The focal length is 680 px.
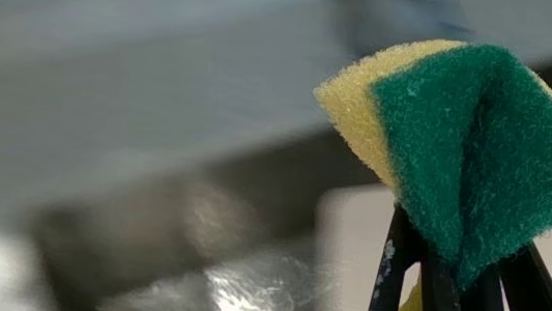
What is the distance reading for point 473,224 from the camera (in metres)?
0.092

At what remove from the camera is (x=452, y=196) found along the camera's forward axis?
0.092 metres

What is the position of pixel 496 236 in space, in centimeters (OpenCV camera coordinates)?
(3.1, 1.1, 9.1)

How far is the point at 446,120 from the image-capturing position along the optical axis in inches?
3.64

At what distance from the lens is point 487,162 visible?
0.092 metres

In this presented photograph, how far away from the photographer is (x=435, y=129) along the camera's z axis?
0.092 meters

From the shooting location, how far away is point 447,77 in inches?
3.67

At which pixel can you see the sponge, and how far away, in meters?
(466, 135), 0.094 meters

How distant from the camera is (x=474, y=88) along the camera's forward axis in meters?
0.094

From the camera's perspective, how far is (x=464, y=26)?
0.521 metres
